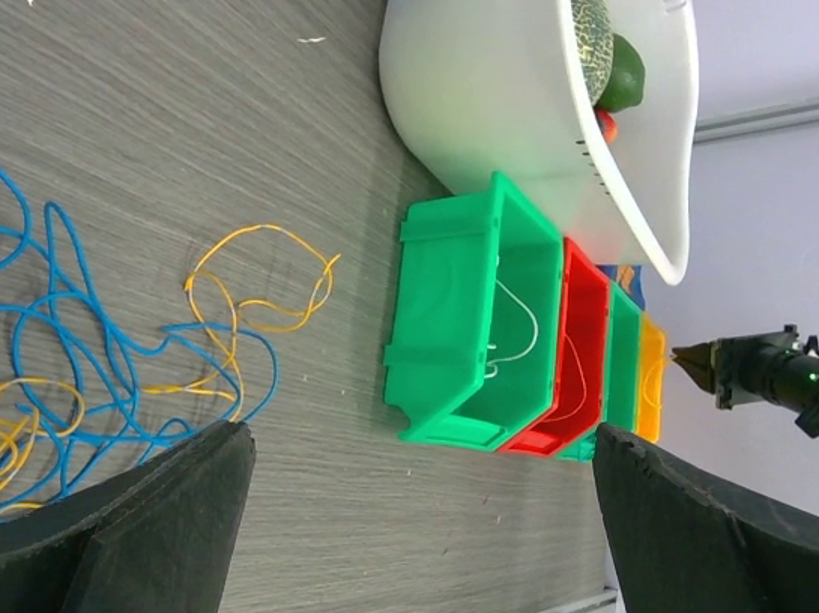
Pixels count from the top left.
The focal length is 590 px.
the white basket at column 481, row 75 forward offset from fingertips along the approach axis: 10 inches
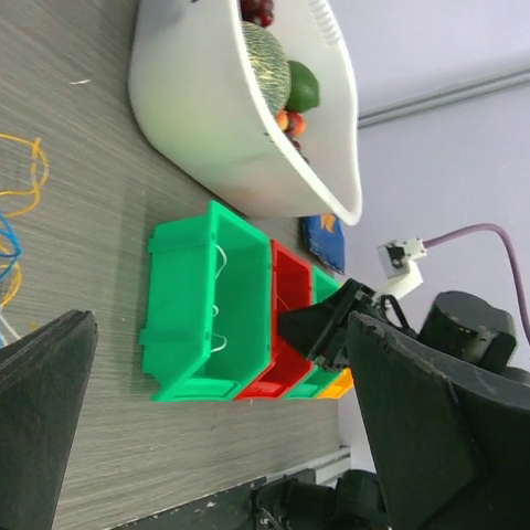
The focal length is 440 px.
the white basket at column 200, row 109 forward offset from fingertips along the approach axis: 11 inches
